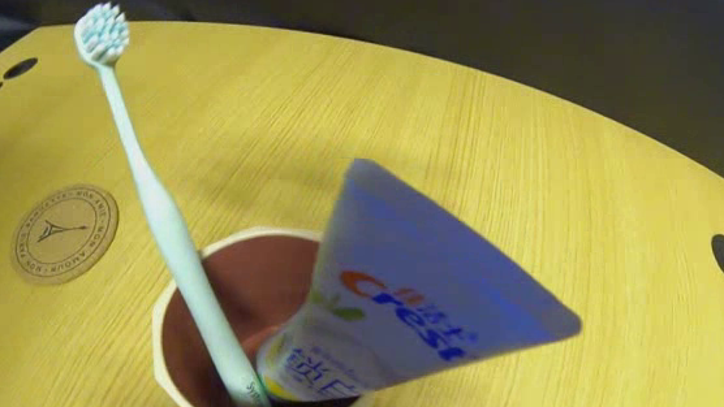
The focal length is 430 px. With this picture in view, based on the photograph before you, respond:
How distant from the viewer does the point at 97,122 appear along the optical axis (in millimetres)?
318

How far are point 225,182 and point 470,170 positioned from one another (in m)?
0.17

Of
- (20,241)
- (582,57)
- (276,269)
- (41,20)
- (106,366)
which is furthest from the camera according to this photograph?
(41,20)

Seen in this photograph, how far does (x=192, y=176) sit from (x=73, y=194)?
9.7cm

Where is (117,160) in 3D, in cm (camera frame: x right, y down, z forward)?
(-18.7, -4.4, 28.4)

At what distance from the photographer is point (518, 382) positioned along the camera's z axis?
191mm

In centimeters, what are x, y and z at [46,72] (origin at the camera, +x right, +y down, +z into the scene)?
(-38.1, -21.0, 39.3)

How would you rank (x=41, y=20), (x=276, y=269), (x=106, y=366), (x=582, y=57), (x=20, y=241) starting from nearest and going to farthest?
1. (x=276, y=269)
2. (x=106, y=366)
3. (x=20, y=241)
4. (x=582, y=57)
5. (x=41, y=20)

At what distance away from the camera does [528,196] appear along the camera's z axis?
11.10 inches

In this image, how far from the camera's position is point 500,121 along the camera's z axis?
13.35 inches

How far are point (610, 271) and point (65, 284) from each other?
1.169 ft

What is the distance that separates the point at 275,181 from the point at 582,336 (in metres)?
0.23

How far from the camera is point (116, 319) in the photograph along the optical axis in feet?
0.65

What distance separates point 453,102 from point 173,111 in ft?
0.79

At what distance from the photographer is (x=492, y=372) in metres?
0.20

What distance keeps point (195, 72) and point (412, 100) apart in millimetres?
208

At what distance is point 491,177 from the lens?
292 millimetres

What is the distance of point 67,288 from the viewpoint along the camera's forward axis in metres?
0.21

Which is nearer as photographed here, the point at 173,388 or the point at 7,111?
the point at 173,388

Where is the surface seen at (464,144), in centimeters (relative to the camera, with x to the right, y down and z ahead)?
(7.9, -5.2, 31.4)

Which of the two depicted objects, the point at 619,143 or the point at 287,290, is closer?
the point at 287,290

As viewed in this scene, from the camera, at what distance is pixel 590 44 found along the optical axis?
0.31 metres
